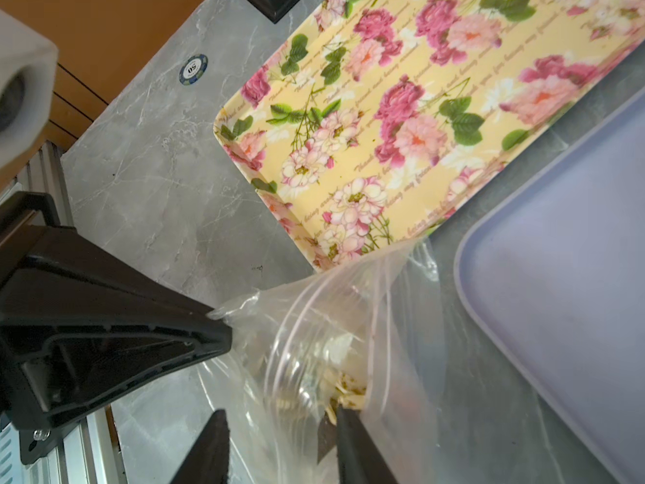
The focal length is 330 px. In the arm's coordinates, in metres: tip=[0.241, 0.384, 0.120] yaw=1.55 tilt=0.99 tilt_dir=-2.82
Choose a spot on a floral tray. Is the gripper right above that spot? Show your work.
Floral tray: at (446, 54)
Spot straight below the gripper: (368, 418)
Gap right in the image ~ 0.080 m
Gap up in the image ~ 0.214 m
Image right, in the arm's axes = (cos(yaw), sin(yaw)) = (cos(1.55), sin(1.55)) = (0.021, 1.000)
Image up, in the arm's axes = (-sin(yaw), cos(yaw)) = (-1.000, 0.021)
Move = gap right * image right + gap up * image up = 0.080 * (0.021, 1.000) + 0.214 * (-1.000, 0.021) = (-0.212, 0.084) m
New position = tip + move = (0.241, 0.384) + (-0.212, 0.084) = (0.029, 0.468) m
Distance to move = sqrt((-0.212)**2 + 0.084**2) = 0.228 m
Lined up (within 0.02 m)? 0.228 >= 0.02, so no
